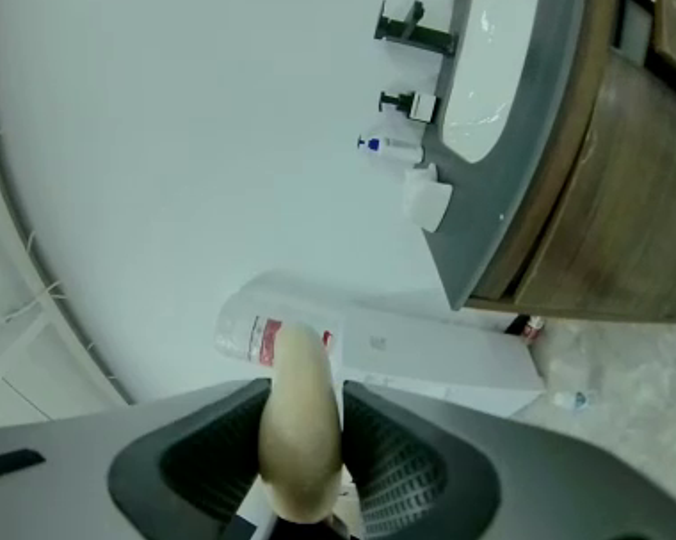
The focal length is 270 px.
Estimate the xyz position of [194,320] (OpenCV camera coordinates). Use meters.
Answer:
(-0.749, 0.276, 1.288)

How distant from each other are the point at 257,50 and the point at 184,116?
305mm

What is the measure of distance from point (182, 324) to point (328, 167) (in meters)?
1.175

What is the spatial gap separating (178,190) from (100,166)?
0.390 meters

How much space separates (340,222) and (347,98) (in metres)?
0.379

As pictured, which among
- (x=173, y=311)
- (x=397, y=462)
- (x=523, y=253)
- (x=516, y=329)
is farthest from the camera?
(x=173, y=311)

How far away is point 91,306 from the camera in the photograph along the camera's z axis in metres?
1.395

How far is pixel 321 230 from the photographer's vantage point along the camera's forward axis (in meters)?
0.893

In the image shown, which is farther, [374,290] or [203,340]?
[203,340]

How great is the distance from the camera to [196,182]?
810mm

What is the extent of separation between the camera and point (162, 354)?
159.8 centimetres

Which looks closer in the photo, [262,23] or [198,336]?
[262,23]

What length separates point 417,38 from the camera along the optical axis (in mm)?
478

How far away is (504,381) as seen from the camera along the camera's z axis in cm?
92.4

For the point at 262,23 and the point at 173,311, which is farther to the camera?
the point at 173,311

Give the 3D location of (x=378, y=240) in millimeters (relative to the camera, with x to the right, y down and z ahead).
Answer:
(135, -98, 899)

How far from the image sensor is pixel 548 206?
28.0 centimetres

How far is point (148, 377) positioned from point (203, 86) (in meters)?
2.349

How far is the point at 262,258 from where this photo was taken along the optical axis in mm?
990

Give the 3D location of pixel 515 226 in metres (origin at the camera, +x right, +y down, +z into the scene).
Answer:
(0.216, -0.050, 0.299)

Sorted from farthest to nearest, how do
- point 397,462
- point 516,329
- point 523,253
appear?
point 516,329
point 523,253
point 397,462

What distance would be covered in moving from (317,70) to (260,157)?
0.300 metres

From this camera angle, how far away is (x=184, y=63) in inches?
22.45
